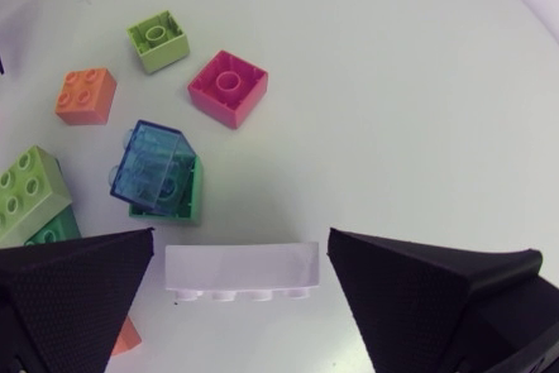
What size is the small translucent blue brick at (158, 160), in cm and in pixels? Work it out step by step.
Physical span ≈ 3.1 cm
Edge pixels: (140, 206), (171, 128)
Apparent span = √((171 − 140)² + (206 − 128)²) = 84 px
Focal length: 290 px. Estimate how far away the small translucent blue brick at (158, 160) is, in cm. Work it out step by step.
Distance = focal length × physical span ÷ apparent span = 290 × 3.1 ÷ 84 = 10.7 cm
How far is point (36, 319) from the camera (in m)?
0.04
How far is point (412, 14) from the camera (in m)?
0.20
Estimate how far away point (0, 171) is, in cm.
15.7
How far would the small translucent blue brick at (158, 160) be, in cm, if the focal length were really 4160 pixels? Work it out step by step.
Distance = focal length × physical span ÷ apparent span = 4160 × 3.1 ÷ 84 = 153.5 cm
